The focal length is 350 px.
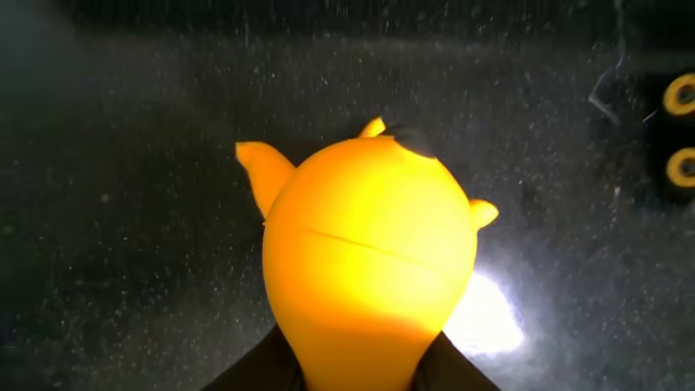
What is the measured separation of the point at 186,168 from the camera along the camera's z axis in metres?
0.197

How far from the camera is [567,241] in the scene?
0.214 meters

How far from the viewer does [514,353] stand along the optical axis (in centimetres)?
20.9

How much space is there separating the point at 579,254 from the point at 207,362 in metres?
0.228

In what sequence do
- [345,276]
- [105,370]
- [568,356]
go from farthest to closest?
[568,356]
[105,370]
[345,276]

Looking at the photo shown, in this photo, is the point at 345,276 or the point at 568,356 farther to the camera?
the point at 568,356

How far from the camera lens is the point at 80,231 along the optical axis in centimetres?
19.1

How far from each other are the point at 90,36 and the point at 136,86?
0.123 ft

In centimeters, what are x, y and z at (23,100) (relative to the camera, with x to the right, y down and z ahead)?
(-17.4, -5.3, 19.2)

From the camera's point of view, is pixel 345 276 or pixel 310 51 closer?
pixel 345 276

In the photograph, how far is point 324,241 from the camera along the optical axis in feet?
0.218

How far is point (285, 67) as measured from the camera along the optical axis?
0.666 ft

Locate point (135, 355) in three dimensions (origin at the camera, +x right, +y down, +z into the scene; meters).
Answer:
(-0.112, 0.087, 0.191)

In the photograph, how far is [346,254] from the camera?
2.56 inches

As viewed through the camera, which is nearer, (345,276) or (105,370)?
(345,276)

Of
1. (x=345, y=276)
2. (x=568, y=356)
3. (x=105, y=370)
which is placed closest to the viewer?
(x=345, y=276)

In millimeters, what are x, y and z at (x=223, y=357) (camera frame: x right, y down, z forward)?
(-65, 90, 195)

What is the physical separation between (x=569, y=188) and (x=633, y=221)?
0.153 ft

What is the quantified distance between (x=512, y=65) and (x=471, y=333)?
0.535 ft

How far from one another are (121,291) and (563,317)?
0.258m

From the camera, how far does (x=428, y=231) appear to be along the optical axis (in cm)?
6.9

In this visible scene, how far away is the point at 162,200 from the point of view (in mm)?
195
